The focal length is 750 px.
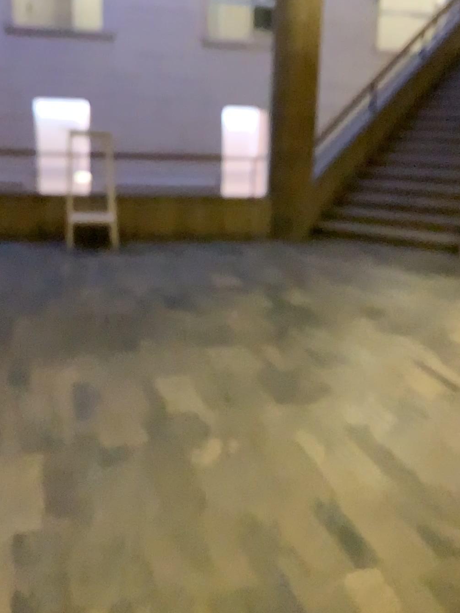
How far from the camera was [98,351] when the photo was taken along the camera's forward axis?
444 centimetres

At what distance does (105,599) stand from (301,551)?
0.65 m

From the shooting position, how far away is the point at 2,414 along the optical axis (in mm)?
3527

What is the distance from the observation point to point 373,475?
3.00 m

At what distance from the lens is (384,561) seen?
2.40 m

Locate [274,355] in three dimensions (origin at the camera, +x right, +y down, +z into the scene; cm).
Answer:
(26, 30, 450)

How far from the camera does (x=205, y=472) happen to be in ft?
9.81

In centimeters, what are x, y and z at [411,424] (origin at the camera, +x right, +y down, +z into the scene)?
(86, 56, 353)

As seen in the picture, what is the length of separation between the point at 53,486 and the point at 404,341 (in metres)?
2.70

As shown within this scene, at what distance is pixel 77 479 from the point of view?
291cm

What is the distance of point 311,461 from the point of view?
122 inches

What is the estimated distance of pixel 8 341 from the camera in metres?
4.60

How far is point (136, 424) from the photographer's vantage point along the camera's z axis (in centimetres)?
344

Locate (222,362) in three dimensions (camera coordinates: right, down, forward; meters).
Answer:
(-0.04, 0.33, 4.34)
